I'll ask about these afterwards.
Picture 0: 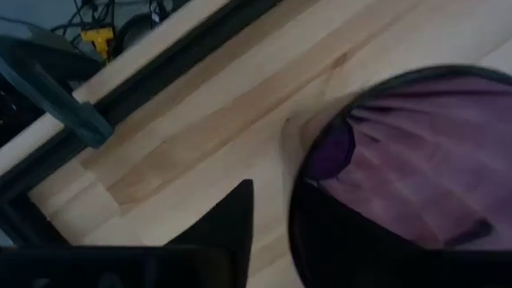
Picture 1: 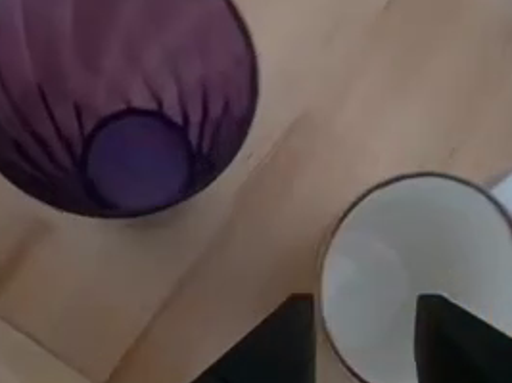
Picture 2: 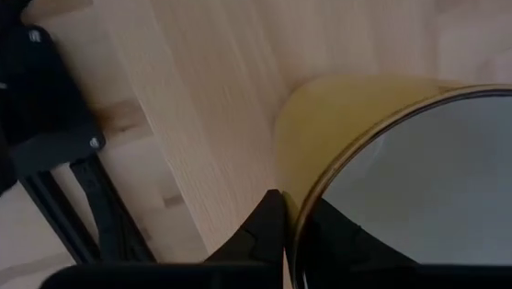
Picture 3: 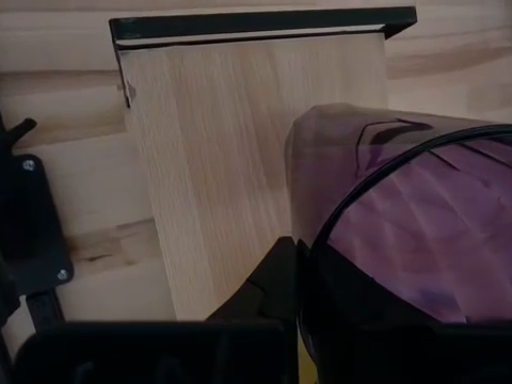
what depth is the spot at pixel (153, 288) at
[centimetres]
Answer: 38.1
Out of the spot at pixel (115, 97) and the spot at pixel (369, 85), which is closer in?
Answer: spot at pixel (369, 85)
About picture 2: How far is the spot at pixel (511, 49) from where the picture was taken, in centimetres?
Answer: 36.7
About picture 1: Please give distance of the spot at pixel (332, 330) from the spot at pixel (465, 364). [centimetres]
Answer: 16.2
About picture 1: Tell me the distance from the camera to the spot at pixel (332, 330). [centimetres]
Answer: 23.5
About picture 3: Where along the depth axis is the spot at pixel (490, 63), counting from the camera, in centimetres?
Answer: 49.1
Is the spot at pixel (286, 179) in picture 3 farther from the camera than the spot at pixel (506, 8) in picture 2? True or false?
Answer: False
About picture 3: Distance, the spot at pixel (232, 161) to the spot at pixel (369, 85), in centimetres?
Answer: 12.5
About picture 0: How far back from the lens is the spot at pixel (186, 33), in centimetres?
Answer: 20.3
